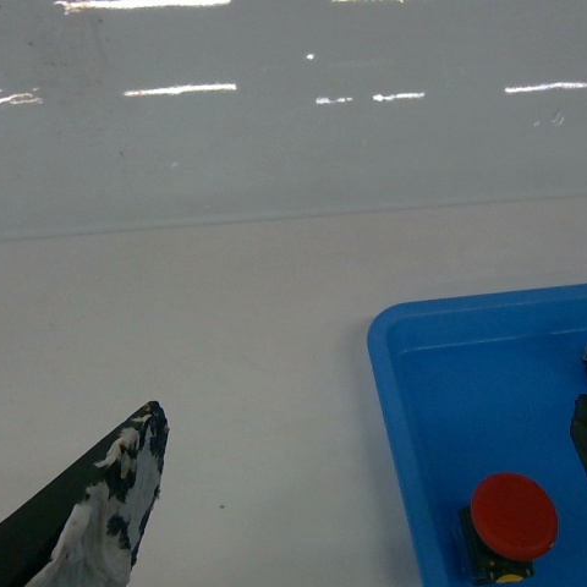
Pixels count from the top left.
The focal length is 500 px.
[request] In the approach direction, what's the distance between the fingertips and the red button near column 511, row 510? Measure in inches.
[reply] 2.8 inches
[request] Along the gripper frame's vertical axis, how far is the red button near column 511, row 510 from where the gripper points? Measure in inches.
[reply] down 4.9 inches
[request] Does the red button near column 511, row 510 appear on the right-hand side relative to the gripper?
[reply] yes
